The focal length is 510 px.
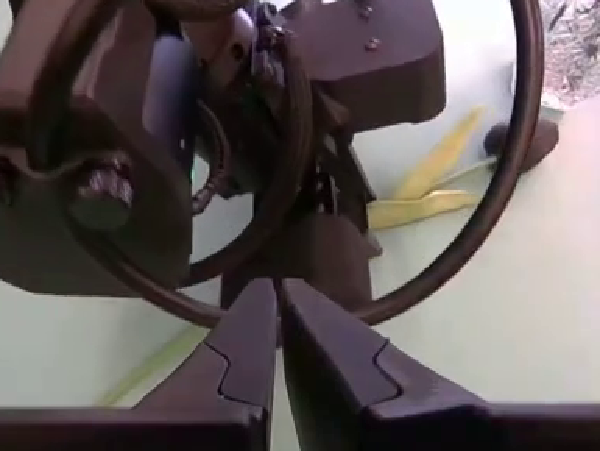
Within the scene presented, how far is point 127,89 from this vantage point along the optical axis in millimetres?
112

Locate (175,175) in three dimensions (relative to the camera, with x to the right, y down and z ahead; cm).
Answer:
(-3.1, -1.2, 12.2)

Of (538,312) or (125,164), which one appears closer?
(125,164)

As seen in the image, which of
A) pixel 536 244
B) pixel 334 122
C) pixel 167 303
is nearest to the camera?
pixel 167 303

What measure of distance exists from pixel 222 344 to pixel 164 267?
0.218 ft

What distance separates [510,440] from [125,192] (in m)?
0.09

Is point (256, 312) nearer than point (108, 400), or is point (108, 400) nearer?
point (256, 312)

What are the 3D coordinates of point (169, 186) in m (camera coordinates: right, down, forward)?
(-0.032, -0.009, 0.119)

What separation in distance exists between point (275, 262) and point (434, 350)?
0.410 feet

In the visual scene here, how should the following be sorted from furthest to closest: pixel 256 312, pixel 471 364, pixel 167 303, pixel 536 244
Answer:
pixel 536 244
pixel 471 364
pixel 167 303
pixel 256 312

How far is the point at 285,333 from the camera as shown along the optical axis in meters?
0.10

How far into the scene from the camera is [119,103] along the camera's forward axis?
10.8 cm

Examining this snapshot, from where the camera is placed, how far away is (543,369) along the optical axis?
28.6 centimetres

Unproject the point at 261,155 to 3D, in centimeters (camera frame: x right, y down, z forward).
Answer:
(-1.6, -2.8, 20.2)

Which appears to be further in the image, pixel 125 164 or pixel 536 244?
pixel 536 244

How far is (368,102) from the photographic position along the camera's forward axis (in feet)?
0.67

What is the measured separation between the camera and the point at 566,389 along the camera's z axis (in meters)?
0.28

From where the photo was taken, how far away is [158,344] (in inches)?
9.93

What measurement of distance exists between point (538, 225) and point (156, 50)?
0.912ft

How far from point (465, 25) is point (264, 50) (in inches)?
11.61

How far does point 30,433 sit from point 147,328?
0.23m

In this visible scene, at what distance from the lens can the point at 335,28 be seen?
0.21m

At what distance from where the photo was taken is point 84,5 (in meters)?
0.11
